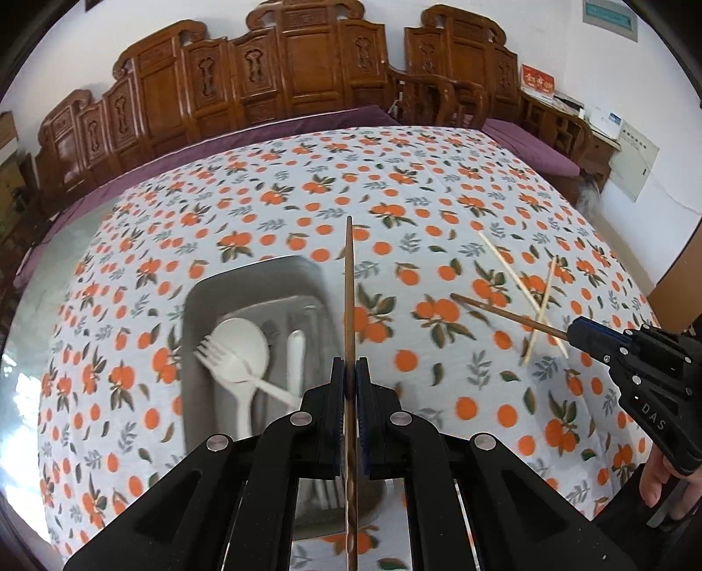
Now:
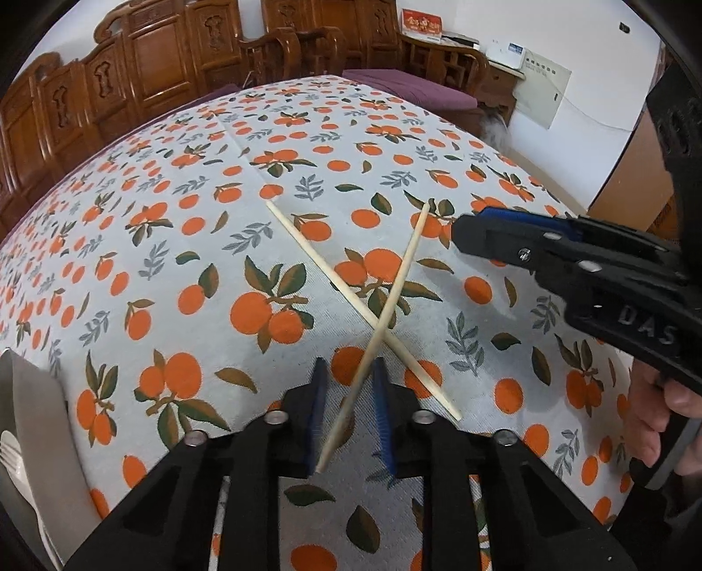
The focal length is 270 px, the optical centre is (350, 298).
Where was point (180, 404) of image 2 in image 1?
[447, 324]
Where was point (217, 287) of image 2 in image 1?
[461, 271]
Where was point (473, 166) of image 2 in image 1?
[578, 238]
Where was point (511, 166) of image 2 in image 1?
[600, 241]
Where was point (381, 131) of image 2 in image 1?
[527, 199]
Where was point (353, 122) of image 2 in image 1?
[510, 187]
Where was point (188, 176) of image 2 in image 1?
[411, 193]
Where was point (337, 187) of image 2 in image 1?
[511, 235]
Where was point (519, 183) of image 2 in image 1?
[603, 254]
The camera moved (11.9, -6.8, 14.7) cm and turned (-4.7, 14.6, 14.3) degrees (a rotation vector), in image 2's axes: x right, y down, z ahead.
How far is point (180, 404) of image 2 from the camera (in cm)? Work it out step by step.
In image 1: (447, 324)
Lens distortion: too large to triangulate
Depth: about 11.5 cm
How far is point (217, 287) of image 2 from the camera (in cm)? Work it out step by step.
In image 1: (461, 271)
Lens distortion: too large to triangulate
Depth: about 15.4 cm
